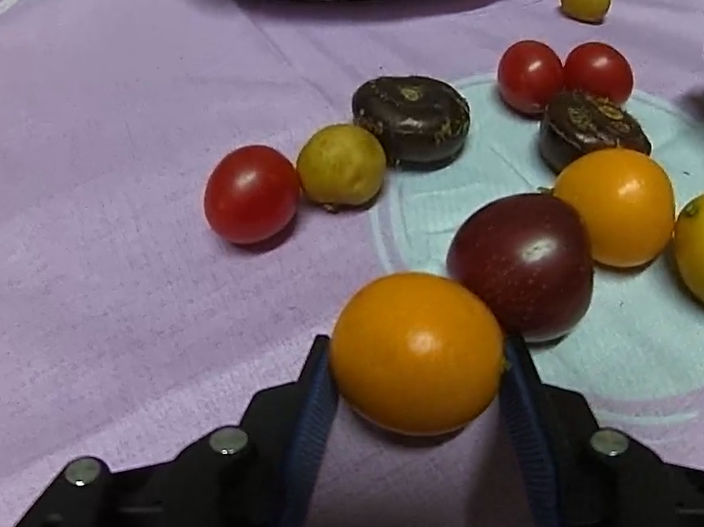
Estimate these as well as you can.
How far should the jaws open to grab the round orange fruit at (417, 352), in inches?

1.5 inches.

